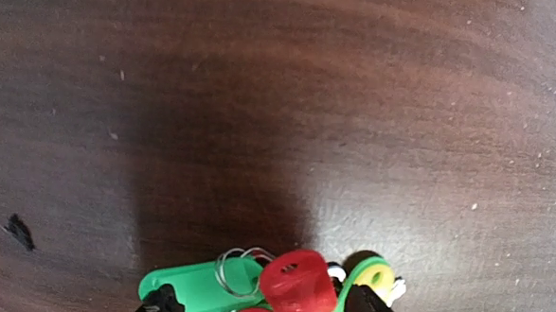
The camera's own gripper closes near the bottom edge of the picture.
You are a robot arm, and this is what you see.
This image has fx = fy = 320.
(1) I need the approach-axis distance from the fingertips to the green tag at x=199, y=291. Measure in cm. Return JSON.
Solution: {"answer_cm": 0.7}
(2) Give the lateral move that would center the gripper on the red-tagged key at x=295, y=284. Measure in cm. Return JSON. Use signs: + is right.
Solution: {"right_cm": 1.0}
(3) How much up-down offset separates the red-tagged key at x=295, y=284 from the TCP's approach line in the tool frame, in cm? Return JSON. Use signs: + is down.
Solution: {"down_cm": -0.6}
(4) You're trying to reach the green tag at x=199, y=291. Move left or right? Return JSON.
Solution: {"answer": "left"}
